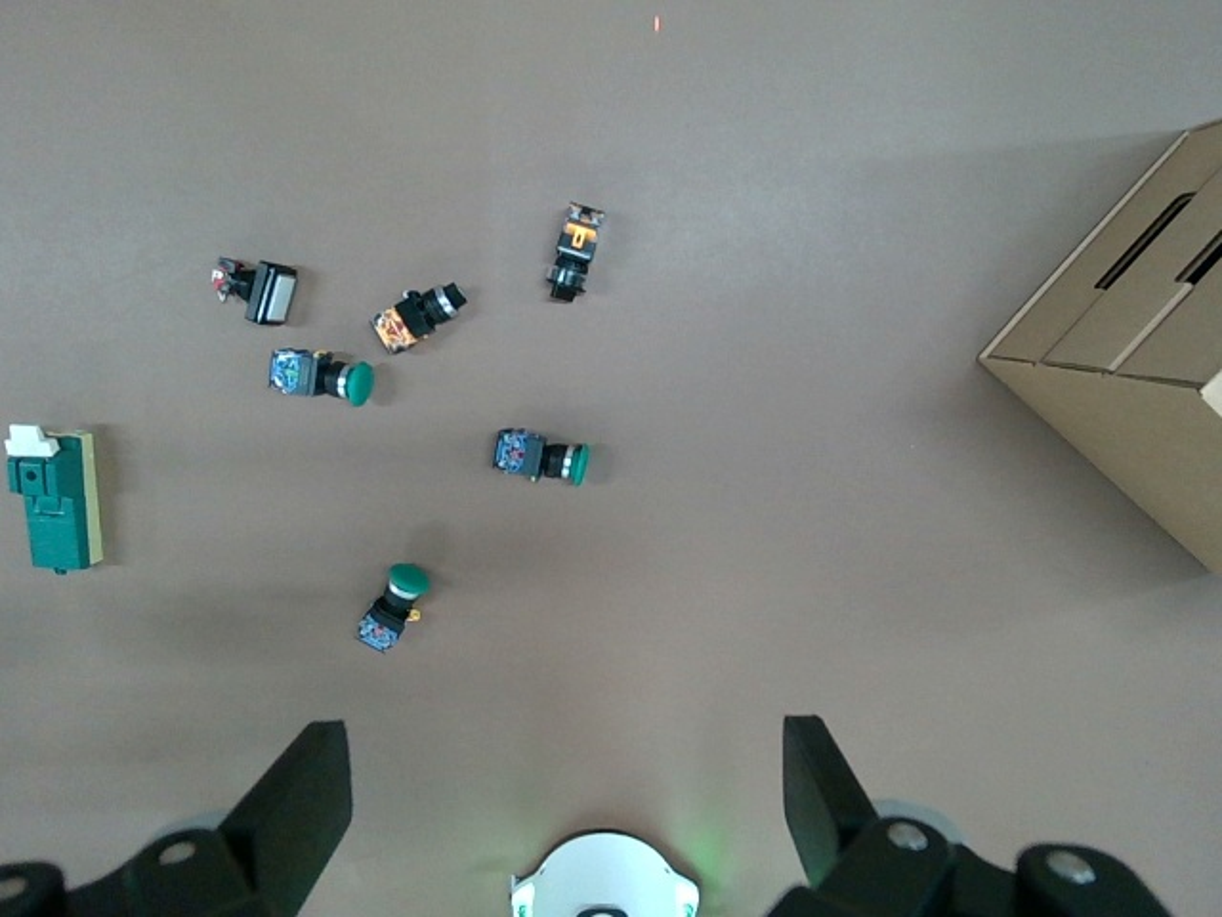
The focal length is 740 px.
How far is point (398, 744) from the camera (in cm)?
71.5
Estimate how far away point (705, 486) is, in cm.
66.2
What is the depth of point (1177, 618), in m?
0.687
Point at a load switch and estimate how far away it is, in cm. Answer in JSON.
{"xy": [56, 501], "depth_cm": 62.2}
